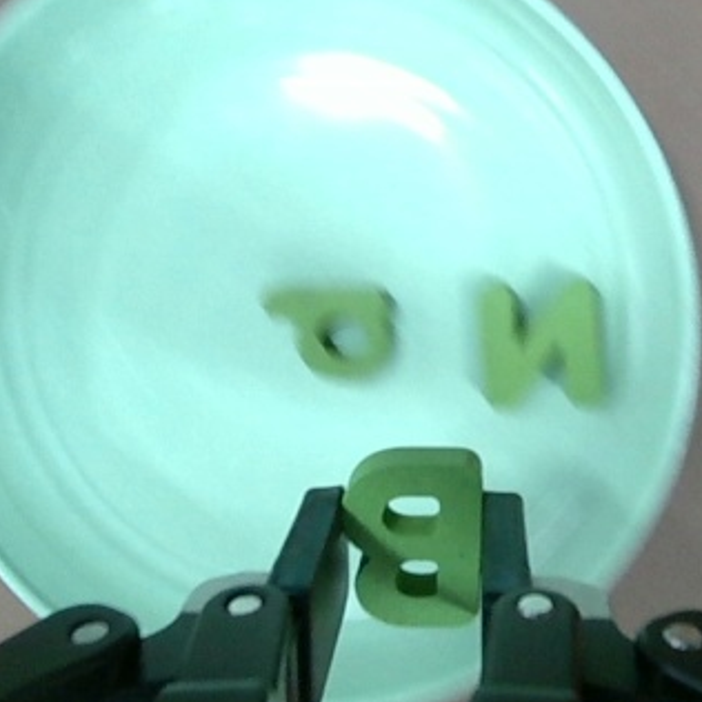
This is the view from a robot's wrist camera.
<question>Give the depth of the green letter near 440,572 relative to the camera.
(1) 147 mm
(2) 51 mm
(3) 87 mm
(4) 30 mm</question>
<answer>1</answer>
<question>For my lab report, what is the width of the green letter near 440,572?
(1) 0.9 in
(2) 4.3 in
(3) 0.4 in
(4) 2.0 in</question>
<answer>1</answer>
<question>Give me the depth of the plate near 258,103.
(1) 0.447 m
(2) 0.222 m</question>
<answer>2</answer>
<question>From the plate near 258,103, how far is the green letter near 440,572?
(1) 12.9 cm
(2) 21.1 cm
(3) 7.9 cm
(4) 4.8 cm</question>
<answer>1</answer>
